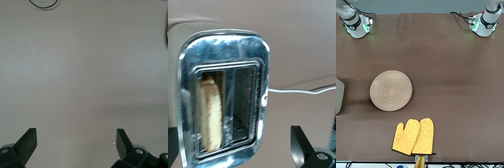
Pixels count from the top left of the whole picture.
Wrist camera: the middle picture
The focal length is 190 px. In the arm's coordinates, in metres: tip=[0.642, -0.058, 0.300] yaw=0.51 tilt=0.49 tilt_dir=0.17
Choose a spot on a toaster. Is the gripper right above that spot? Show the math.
Toaster: at (221, 104)
Going straight down, the gripper lands at: (199, 82)
Error right in the image ~ 0.031 m
Error up in the image ~ -0.043 m
Image right, in the arm's axes = (cos(yaw), sin(yaw)) = (cos(0.51), sin(0.51)) = (0.873, 0.488)
Image up, in the arm's axes = (-sin(yaw), cos(yaw)) = (-0.488, 0.873)
Move = error right * image right + error up * image up = 0.031 * (0.873, 0.488) + (-0.043) * (-0.488, 0.873) = (0.048, -0.022) m
Target = tip + move = (0.642, -0.058) + (0.048, -0.022) = (0.690, -0.080) m
Length of the move = sqrt(0.048**2 + (-0.022)**2) = 0.053 m
Lined up (within 0.02 m)? 0.053 >= 0.02, so no
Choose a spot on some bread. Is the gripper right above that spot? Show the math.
Bread: at (210, 114)
Going straight down, the gripper lands at: (199, 82)
Error right in the image ~ 0.009 m
Error up in the image ~ -0.049 m
Image right, in the arm's axes = (cos(yaw), sin(yaw)) = (cos(0.51), sin(0.51)) = (0.873, 0.488)
Image up, in the arm's axes = (-sin(yaw), cos(yaw)) = (-0.488, 0.873)
Move = error right * image right + error up * image up = 0.009 * (0.873, 0.488) + (-0.049) * (-0.488, 0.873) = (0.032, -0.038) m
Target = tip + move = (0.642, -0.058) + (0.032, -0.038) = (0.674, -0.096) m
Length of the move = sqrt(0.032**2 + (-0.038)**2) = 0.050 m
Lined up (within 0.02 m)? 0.050 >= 0.02, so no
